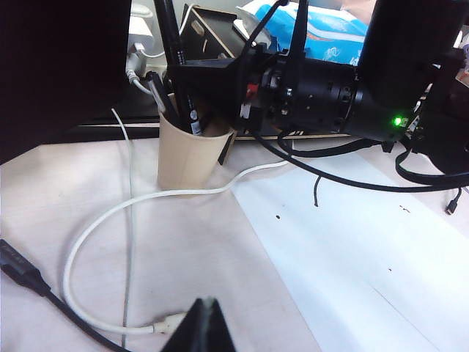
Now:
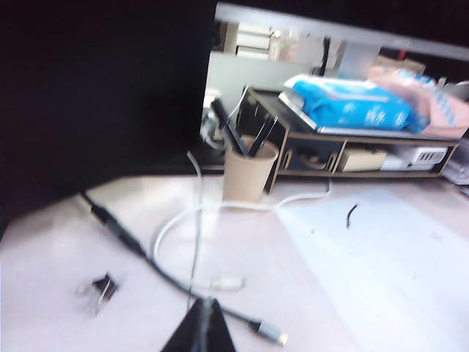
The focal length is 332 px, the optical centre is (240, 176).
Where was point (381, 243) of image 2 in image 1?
[352, 226]
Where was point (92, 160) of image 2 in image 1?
out of view
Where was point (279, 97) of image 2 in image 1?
[235, 23]
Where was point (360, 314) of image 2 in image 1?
[339, 336]
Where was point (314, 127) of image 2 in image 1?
hidden
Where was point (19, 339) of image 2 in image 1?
out of view
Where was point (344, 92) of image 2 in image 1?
[323, 28]
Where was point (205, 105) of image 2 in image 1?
[130, 33]
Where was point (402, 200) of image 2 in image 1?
[368, 161]
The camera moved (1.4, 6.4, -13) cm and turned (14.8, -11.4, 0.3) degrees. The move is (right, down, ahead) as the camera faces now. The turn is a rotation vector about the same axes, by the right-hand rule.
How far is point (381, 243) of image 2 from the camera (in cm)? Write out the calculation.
In image 1: (352, 226)
Lens distortion: small
With the camera's turn undone = (352, 226) rotated by (-14.8, 11.4, -0.3) degrees = (446, 329)
Shift in y = 329 − 243 = 86 px
Pixels from centre = 329 − 176 = 153 px
Depth = (focal length × move down − pixels from centre × move ahead) ÷ shift = (332 × 6.4 − 153 × (-13)) ÷ 86 = (2124.8 − (-1989)) ÷ 86 = 4113.8 ÷ 86 = 47.8 cm
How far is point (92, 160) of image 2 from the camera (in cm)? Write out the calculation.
In image 1: out of view, so can't triangulate
Estimated depth ≈ 37.0 cm
